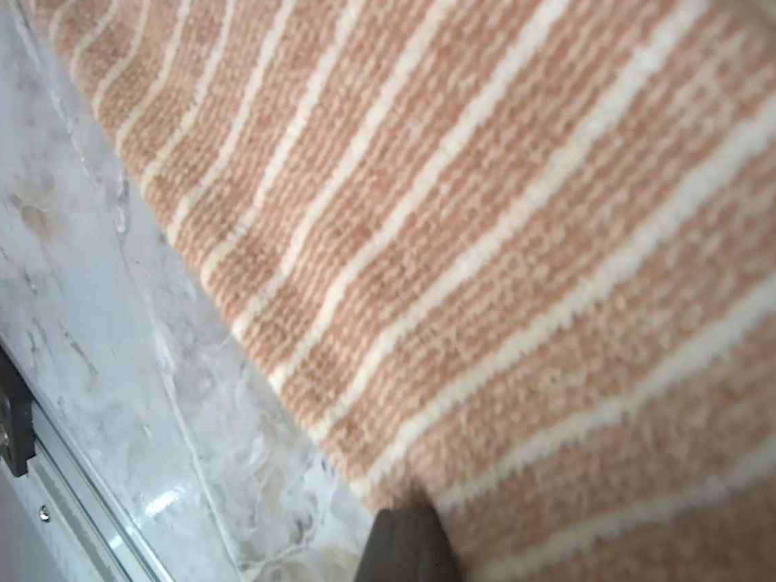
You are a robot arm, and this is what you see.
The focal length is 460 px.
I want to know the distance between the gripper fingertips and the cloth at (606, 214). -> That's about 2.8 inches.
